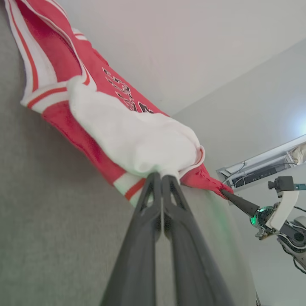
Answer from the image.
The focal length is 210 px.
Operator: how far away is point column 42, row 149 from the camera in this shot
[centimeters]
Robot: about 16.9cm
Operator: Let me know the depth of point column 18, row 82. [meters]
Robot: about 0.179m
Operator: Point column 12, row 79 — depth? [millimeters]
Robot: about 175mm
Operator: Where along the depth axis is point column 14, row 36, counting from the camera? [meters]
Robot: about 0.199m
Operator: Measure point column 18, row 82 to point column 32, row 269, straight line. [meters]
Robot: about 0.146m
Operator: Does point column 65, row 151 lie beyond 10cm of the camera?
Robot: yes
